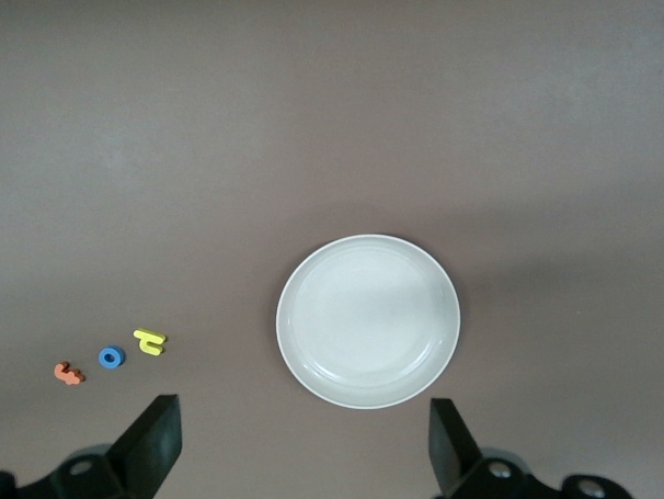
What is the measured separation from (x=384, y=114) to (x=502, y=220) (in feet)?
0.561

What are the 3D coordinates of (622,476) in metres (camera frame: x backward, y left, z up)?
(-0.514, -0.360, -0.281)

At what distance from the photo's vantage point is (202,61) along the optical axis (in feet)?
1.403

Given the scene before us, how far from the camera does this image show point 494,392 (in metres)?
0.494

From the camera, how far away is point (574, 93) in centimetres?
43.2

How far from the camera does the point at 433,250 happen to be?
0.463 meters

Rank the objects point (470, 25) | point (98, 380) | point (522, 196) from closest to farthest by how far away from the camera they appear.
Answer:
1. point (470, 25)
2. point (522, 196)
3. point (98, 380)

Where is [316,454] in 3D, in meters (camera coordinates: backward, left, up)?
(-0.511, 0.019, -0.249)

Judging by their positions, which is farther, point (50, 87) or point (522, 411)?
point (522, 411)

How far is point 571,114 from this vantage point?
43.6cm

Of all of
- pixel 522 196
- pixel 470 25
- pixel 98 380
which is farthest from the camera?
pixel 98 380

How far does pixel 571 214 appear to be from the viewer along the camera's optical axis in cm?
45.5

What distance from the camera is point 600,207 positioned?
1.490 feet

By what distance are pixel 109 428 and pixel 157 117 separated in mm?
366

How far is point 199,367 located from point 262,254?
15.4 centimetres

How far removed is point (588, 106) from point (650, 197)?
12.2 centimetres

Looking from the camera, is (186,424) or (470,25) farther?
(186,424)

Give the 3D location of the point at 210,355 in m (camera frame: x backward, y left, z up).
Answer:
(-0.487, 0.139, -0.122)

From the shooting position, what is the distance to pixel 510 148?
1.453ft

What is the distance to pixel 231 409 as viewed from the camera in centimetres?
50.0

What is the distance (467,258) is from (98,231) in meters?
0.404

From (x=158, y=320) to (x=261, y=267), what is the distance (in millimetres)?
134

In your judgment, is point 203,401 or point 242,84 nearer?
point 242,84
